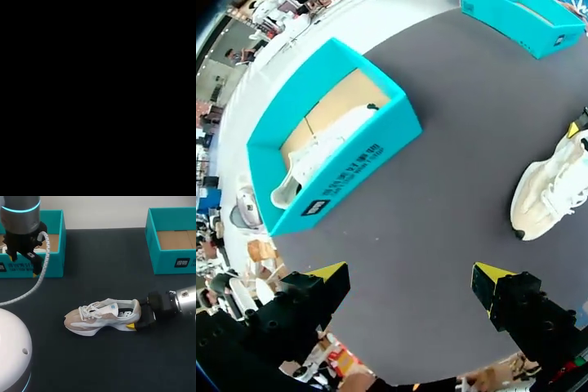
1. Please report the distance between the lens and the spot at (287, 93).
326 millimetres
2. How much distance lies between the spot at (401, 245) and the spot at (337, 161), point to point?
208 millimetres
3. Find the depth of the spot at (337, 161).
243 millimetres
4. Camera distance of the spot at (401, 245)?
345 millimetres
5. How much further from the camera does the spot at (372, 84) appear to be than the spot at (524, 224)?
149 millimetres
